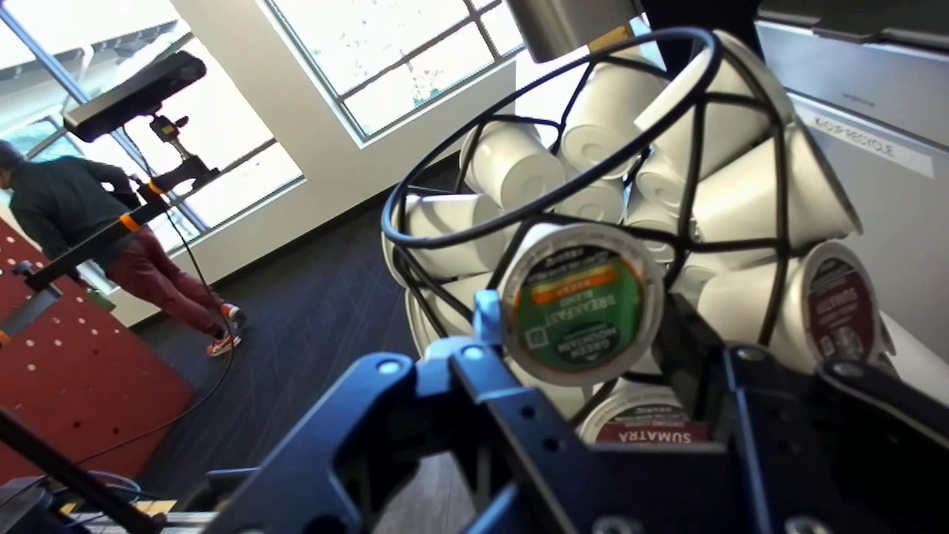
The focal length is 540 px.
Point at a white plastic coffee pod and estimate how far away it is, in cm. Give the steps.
Location: (581, 308)
Edge pixels: (501, 305), (663, 305)
Size in the image = 663 − 501 = 162 px
Physical size ≈ 4.7 cm
Depth = focal length × physical size / size in the image = 540 × 4.7 / 162 = 15.7 cm
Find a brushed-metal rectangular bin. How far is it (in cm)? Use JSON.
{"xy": [904, 245], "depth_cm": 30.3}
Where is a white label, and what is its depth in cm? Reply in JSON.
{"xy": [868, 141], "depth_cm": 28.6}
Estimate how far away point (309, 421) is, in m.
0.10
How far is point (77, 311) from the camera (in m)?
3.10
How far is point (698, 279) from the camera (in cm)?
21.8
